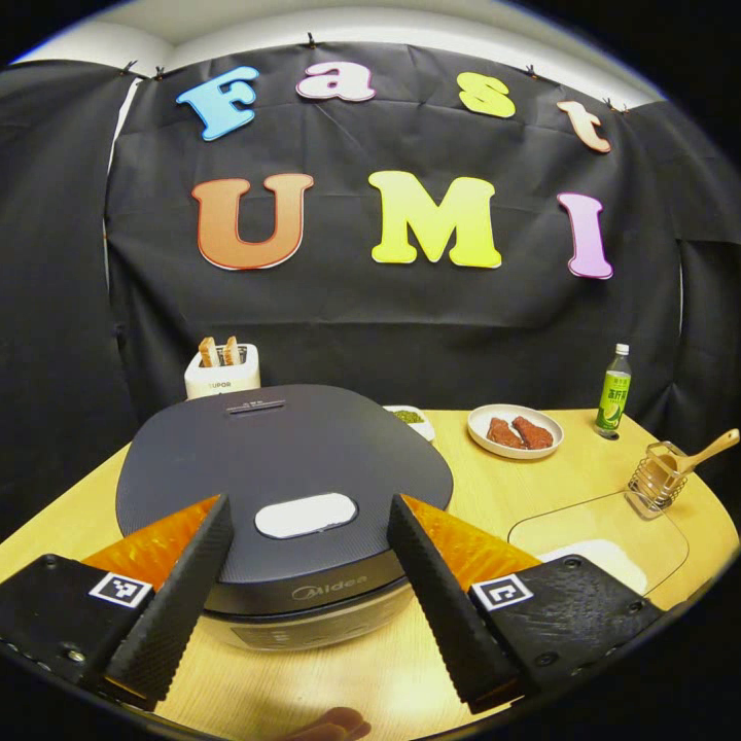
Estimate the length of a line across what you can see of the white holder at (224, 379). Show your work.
Real size: about 12.1 cm
Edge pixels: (184, 376), (259, 364)
Apparent size = sqrt((259 - 184)^2 + (376 - 364)^2) = 76 px
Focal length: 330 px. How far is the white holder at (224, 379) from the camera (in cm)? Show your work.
Depth = focal length * real size / apparent size = 330 * 12.1 / 76 = 52.5 cm
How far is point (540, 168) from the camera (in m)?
0.615
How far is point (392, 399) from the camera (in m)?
0.877
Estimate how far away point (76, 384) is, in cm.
69.0
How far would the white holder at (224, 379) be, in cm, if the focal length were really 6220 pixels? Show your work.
Depth = focal length * real size / apparent size = 6220 * 12.1 / 76 = 990.3 cm
